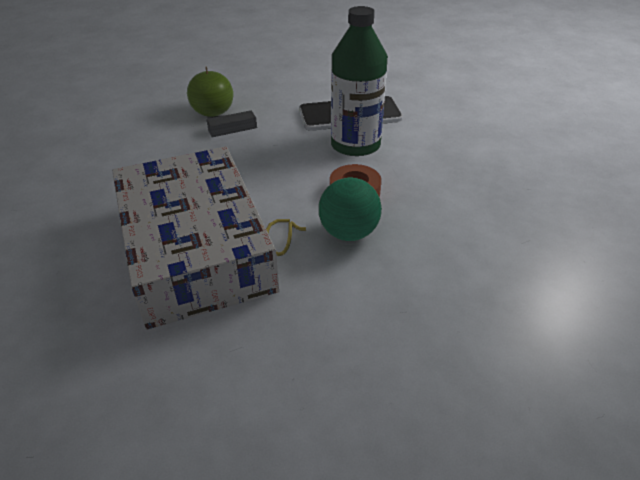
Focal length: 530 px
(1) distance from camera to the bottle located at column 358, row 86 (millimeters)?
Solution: 632
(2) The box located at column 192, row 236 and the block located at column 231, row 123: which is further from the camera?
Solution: block
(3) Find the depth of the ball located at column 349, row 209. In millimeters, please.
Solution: 528
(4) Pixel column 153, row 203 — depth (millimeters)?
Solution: 531
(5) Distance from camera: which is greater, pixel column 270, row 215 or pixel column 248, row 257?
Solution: pixel column 270, row 215
